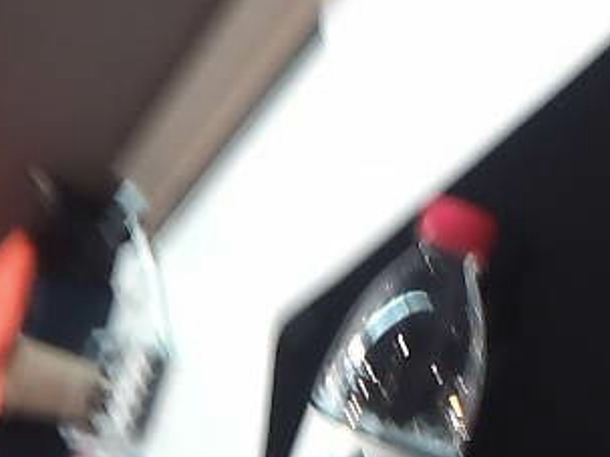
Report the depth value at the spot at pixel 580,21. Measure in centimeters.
Estimated at 42.0 centimeters.
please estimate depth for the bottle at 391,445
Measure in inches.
Looks like 13.8 inches.
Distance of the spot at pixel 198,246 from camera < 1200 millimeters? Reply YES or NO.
YES
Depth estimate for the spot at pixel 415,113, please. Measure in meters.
It's 0.536 meters away.
